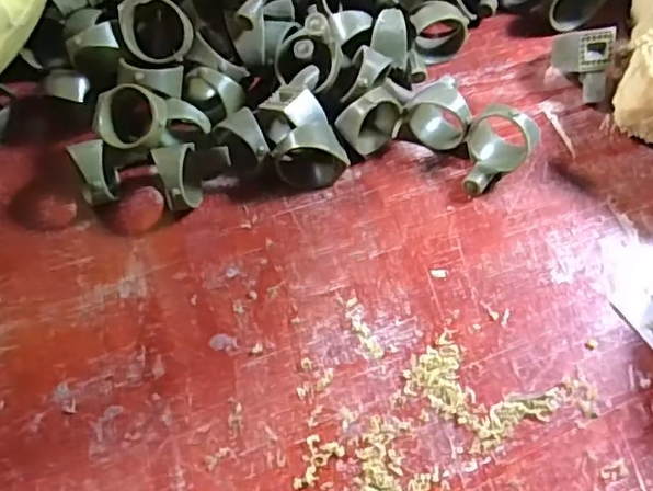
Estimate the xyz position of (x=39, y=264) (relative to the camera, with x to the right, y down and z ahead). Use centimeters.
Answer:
(-10.8, 0.7, 23.3)

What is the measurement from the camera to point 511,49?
0.896 feet

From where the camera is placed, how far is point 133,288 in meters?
0.23

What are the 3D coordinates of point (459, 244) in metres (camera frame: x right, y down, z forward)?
(0.049, 0.000, 0.229)

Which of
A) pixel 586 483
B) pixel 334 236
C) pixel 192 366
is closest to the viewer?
pixel 586 483

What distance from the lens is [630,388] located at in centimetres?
20.2

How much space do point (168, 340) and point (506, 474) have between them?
0.395 feet

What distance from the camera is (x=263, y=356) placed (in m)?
0.21

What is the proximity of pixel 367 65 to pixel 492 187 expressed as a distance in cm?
6.7

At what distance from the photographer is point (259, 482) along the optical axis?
0.633ft

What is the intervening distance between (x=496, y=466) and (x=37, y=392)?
0.15 meters

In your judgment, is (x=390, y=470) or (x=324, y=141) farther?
(x=324, y=141)

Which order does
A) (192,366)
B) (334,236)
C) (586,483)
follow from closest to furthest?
(586,483)
(192,366)
(334,236)

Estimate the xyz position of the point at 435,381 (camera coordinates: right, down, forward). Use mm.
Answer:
(36, 45, 205)

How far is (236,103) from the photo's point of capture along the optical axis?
24.5cm

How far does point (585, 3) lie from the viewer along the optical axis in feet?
0.89

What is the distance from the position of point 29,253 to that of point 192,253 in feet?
0.21

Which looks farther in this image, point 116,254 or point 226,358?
point 116,254

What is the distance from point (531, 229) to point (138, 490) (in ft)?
0.54

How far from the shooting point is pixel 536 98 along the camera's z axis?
260 millimetres

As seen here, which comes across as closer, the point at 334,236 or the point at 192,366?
the point at 192,366

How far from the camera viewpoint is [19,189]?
25.0cm

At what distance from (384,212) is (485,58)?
0.09 meters
